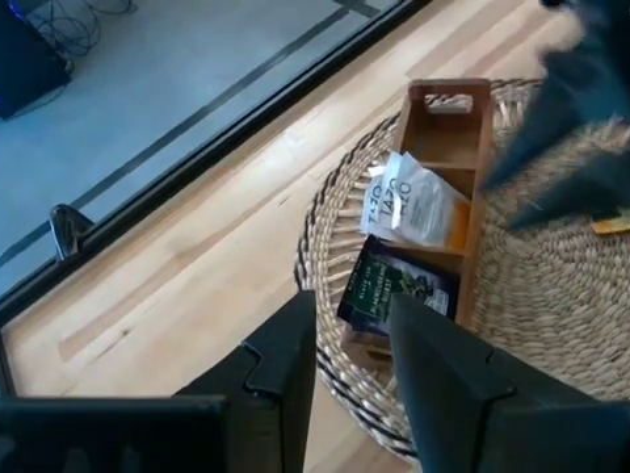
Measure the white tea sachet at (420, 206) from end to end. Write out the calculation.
Real size ≈ 7.0 cm
Edge pixels: (368, 186), (455, 220)
Size in pixels = sqrt((455 - 368)^2 + (220 - 186)^2) = 93 px
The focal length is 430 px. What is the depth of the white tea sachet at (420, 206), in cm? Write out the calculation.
Depth = focal length * real size / size in pixels = 430 * 7.0 / 93 = 32.4 cm
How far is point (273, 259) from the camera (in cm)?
40.5
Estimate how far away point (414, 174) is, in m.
0.314
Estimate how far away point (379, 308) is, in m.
0.289
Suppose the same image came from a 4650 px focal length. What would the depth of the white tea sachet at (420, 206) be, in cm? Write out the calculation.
Depth = focal length * real size / size in pixels = 4650 * 7.0 / 93 = 350.0 cm
